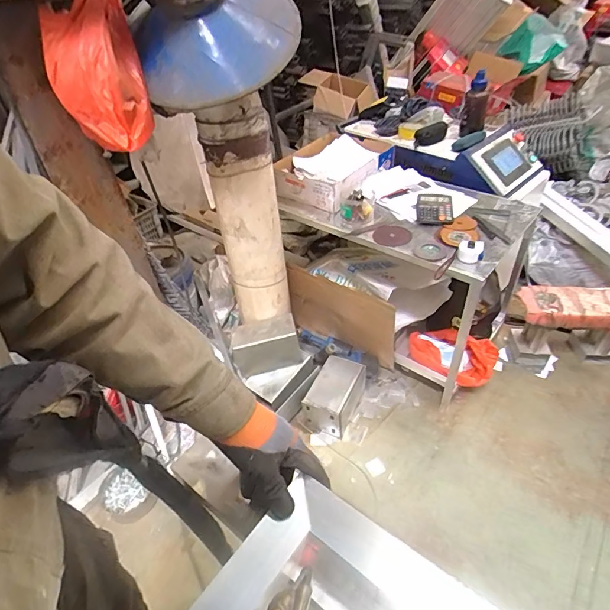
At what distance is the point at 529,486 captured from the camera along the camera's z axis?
4.122ft

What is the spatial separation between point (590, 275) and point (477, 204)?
691 mm

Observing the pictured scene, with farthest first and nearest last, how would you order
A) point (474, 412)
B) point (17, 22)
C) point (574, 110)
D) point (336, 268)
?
1. point (574, 110)
2. point (336, 268)
3. point (474, 412)
4. point (17, 22)

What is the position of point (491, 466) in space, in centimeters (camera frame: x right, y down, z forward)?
(59.2, 51.4, 132.4)

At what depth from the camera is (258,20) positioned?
995mm

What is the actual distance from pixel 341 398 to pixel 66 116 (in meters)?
1.134

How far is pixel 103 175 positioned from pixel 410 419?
4.086 ft

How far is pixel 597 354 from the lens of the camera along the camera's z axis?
1.542 meters

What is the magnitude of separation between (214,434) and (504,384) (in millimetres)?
1384

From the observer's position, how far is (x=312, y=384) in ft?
4.839

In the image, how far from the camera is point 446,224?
1295 mm

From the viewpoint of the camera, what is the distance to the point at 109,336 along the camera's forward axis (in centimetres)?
37.0

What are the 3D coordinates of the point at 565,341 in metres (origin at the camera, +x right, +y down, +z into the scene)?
(1.015, 0.142, 1.625)

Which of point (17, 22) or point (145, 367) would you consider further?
point (17, 22)

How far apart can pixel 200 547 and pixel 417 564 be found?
1.017 meters

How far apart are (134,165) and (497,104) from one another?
6.726 ft

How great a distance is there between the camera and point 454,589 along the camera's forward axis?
0.412 meters

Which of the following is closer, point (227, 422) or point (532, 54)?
point (227, 422)

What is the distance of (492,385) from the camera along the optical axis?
5.021 feet

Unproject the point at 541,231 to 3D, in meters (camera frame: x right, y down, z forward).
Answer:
(0.997, -0.310, 1.756)

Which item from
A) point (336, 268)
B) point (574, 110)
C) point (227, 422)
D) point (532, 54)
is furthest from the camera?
point (532, 54)

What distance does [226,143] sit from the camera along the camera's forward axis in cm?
114.4

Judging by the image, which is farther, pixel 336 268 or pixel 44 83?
pixel 336 268
